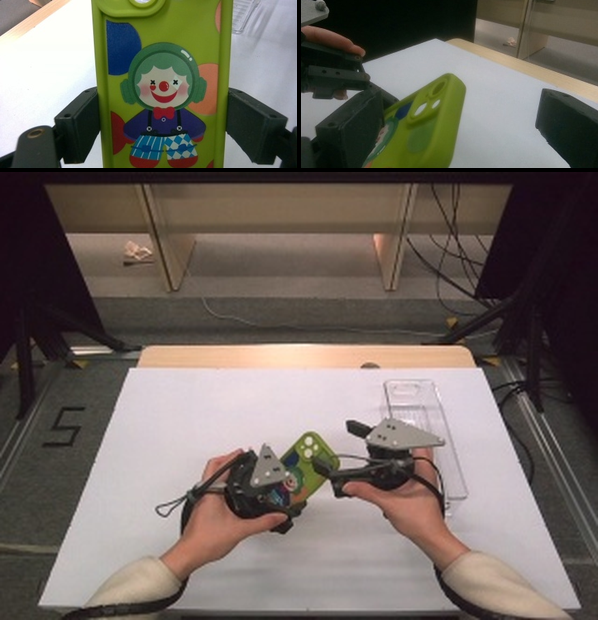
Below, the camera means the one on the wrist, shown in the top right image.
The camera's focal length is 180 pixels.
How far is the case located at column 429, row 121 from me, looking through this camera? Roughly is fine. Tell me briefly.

Looking through the camera, the case located at column 429, row 121 is about 4 in away.

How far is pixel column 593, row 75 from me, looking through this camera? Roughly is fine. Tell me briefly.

Looking through the camera, pixel column 593, row 75 is about 62 in away.

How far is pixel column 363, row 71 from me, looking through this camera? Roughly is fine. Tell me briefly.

Looking through the camera, pixel column 363, row 71 is about 7 in away.

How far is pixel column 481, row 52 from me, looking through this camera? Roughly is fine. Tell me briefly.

Looking through the camera, pixel column 481, row 52 is about 22 in away.

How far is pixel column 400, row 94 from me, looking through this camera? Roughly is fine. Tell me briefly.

Looking through the camera, pixel column 400, row 94 is about 14 in away.

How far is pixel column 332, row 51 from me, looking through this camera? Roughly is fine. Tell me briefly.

Looking through the camera, pixel column 332, row 51 is about 6 in away.

